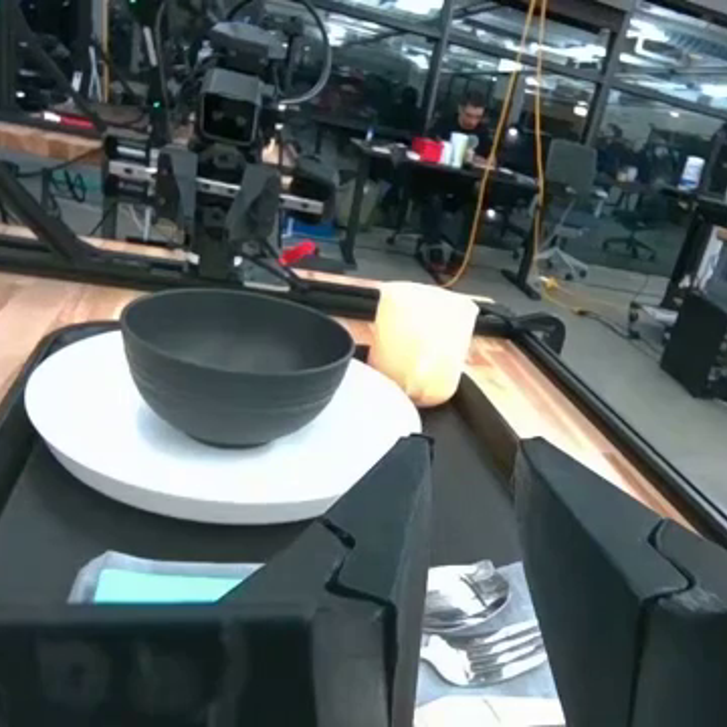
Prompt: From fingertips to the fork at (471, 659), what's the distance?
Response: 225 millimetres

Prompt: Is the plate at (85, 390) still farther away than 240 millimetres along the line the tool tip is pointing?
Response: yes

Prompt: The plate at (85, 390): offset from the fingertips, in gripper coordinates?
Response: left: 238 millimetres, then down: 114 millimetres, then forward: 306 millimetres

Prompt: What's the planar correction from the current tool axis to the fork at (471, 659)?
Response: right: 10 millimetres, then down: 177 millimetres

